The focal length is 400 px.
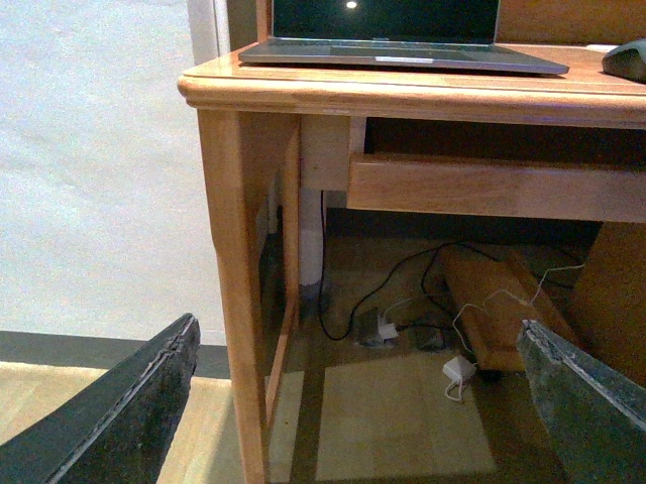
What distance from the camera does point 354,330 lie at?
1111 mm

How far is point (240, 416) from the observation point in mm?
568

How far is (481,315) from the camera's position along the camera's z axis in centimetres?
107.1

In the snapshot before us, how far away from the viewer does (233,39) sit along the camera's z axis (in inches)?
23.55

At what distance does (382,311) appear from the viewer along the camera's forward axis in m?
1.18

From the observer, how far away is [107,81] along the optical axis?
607 millimetres

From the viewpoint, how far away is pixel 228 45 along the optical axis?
1.925 feet

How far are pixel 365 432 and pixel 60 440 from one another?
888 mm

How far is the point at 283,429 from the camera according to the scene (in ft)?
2.81

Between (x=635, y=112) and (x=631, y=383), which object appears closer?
(x=631, y=383)

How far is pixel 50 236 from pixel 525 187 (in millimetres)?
806

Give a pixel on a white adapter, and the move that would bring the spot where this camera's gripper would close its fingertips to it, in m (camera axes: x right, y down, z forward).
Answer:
(457, 367), offset (0.327, 0.276, 0.894)

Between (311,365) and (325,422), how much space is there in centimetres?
15.8

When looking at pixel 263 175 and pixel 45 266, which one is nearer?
pixel 263 175

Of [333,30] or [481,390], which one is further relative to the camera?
[481,390]

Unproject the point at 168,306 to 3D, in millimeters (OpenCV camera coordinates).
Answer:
(-322, 122, 839)

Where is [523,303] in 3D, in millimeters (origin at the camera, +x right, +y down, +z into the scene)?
(558, 153, 1113)

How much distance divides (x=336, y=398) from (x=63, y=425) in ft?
3.02
